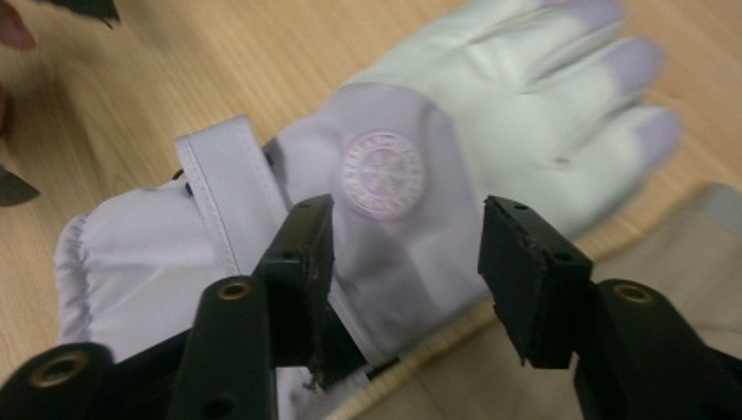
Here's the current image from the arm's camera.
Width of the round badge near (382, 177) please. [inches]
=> 0.9 in
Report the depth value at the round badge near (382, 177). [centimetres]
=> 10.7 cm
